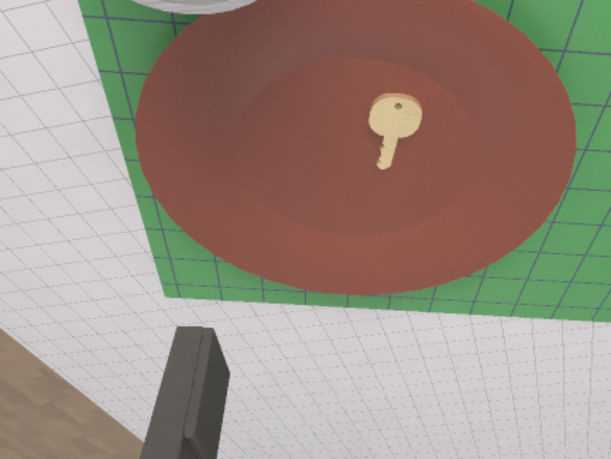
the plate near (x=309, y=150) along-axis distance ahead of gripper: 0.210 m.
the key near (x=394, y=122) along-axis distance ahead of gripper: 0.206 m.
the surface at (x=387, y=170) along-axis distance ahead of gripper: 0.211 m.
sideways move to the key near (x=394, y=122): 0.003 m to the left.
